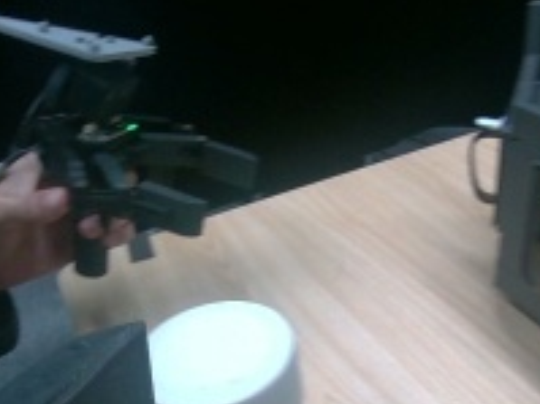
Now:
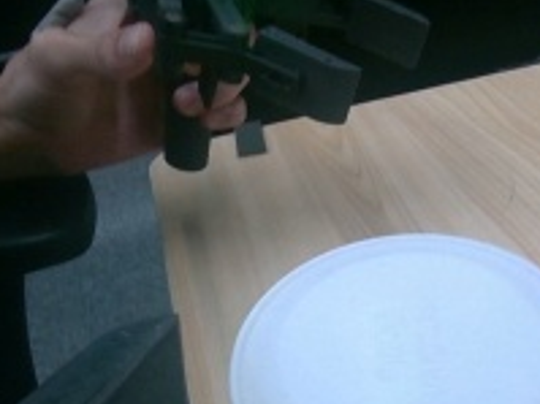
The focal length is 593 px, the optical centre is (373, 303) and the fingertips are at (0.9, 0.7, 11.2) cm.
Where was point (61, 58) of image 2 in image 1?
out of view
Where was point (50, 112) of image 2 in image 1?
out of view
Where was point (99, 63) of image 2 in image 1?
[26, 214]
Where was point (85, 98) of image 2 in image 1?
[13, 236]
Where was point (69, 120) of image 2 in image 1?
out of view
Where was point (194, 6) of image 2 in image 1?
[91, 172]
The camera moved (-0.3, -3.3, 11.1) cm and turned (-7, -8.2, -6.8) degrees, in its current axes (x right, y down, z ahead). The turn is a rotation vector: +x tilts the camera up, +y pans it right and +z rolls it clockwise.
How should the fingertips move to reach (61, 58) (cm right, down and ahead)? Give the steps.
Same point in image 1: out of view, so can't triangulate
Estimated depth ≈ 25.7 cm
Right of the camera ≈ -13.7 cm
Down from the camera ≈ -10.8 cm
From the fingertips = (right, down, depth) - fingertips = (-13.7, -10.8, 25.7) - (0.9, 0.7, 11.2) = (-14.6, -11.5, 14.5) cm
Is that point where the fingertips would close? no
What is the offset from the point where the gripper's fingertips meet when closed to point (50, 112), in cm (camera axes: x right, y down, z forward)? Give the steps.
Same point in image 1: out of view, so can't triangulate
Estimated depth ≈ 29.1 cm
Right of the camera ≈ -16.0 cm
Down from the camera ≈ -9.5 cm
From the fingertips = (right, down, depth) - fingertips = (-16.0, -9.5, 29.1) - (0.9, 0.7, 11.2) = (-16.9, -10.2, 17.9) cm
Is that point where the fingertips would close? no
